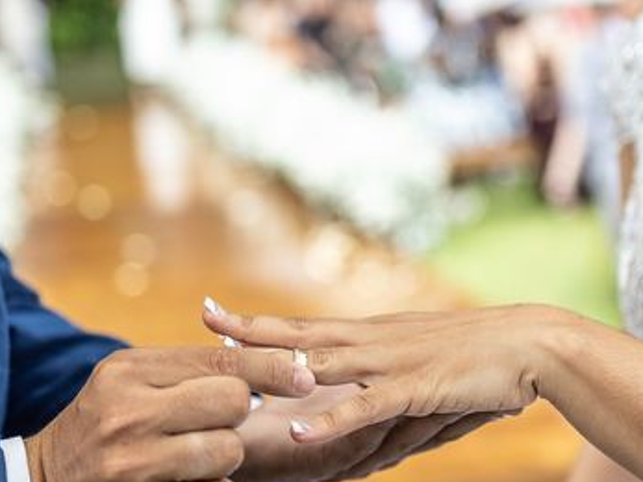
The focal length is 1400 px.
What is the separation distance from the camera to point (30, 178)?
12.1 m

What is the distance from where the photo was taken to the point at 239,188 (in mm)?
11014

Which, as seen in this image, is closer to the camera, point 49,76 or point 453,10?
point 453,10

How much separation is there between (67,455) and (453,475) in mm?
3738

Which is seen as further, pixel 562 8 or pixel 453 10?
pixel 453 10

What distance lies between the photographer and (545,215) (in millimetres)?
9818

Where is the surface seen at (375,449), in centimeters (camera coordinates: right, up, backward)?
(7, -26, -174)

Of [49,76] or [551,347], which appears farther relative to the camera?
[49,76]

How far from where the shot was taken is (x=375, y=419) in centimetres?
145

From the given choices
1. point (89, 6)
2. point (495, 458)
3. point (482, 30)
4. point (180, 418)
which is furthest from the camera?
point (89, 6)

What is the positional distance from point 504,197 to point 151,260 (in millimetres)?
3042

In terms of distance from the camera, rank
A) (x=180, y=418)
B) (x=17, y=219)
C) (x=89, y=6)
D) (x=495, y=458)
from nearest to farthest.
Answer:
(x=180, y=418) → (x=495, y=458) → (x=17, y=219) → (x=89, y=6)

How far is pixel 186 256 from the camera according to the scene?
8.68 meters

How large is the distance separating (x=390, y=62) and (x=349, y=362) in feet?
37.9

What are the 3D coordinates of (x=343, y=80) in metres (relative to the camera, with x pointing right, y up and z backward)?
(0.21, 1.48, -12.98)

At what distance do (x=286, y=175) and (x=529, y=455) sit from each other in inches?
229

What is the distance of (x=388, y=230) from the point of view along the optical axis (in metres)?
8.82

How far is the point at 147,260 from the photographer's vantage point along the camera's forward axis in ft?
28.5

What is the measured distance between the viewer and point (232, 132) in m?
12.5

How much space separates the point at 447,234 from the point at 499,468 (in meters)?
4.32

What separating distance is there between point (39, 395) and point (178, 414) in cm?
54

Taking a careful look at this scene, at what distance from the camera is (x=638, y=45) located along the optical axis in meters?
2.06

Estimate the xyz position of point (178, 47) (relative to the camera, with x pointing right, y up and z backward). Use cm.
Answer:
(-192, 261, -1892)
